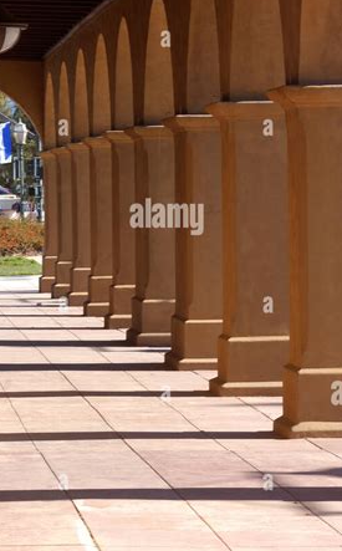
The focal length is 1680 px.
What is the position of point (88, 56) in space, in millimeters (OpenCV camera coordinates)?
(-1218, -3248, 24839)

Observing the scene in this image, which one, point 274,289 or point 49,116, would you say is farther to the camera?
point 49,116

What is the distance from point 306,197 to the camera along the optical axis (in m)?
12.4

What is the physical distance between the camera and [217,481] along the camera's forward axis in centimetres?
1033

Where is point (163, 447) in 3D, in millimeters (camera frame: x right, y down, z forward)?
(-52, 1205, 11802)

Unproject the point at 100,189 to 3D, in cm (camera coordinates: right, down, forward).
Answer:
(-105, -128, 2492)

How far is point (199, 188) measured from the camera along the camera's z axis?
1713 cm

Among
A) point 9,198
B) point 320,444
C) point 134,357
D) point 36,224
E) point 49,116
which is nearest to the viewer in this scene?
point 320,444

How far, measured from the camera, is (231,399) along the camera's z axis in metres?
14.7

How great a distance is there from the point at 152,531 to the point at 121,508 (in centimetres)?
73

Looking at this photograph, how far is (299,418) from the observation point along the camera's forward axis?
1234cm

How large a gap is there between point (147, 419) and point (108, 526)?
4434 millimetres

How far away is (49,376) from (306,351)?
4.51 metres

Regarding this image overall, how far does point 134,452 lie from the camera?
1157cm

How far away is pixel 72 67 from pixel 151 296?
299 inches

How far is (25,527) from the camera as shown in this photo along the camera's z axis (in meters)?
8.80

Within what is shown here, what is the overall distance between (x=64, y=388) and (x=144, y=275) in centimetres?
510

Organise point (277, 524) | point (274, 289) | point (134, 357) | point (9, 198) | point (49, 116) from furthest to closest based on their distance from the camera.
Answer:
point (9, 198), point (49, 116), point (134, 357), point (274, 289), point (277, 524)

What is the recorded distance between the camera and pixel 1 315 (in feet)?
83.7

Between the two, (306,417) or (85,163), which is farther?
(85,163)

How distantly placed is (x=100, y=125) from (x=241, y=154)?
10.2 m

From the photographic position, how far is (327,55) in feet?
41.0

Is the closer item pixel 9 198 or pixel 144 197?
pixel 144 197
